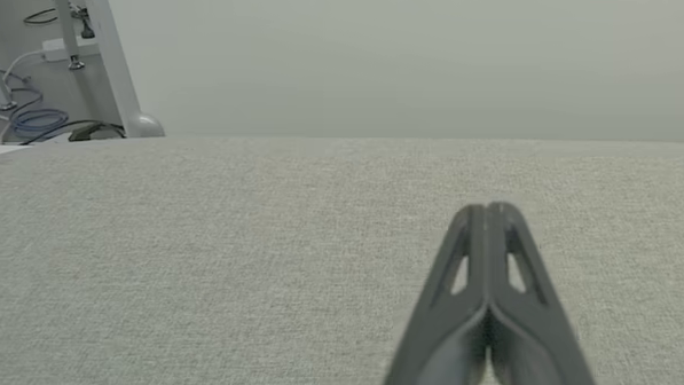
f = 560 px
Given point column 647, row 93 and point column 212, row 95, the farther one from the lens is point column 212, row 95.
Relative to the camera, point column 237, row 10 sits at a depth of 26.7 inches.
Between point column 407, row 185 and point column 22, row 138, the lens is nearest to point column 407, row 185.
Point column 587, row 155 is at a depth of 16.4 inches.
